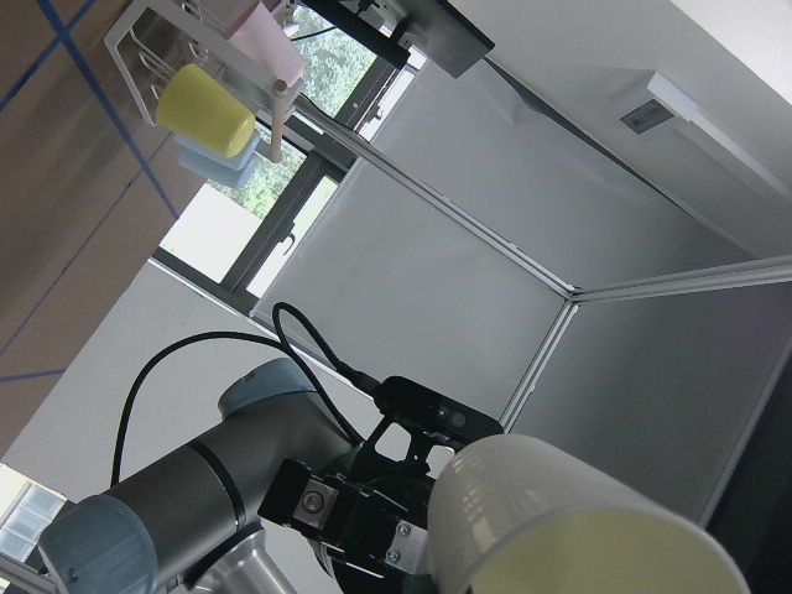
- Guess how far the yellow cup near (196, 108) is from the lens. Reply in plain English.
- The yellow cup near (196, 108) has a depth from the camera of 60 cm.
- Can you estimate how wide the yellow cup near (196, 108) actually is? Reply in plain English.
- From the image, the width of the yellow cup near (196, 108) is estimated at 6 cm.
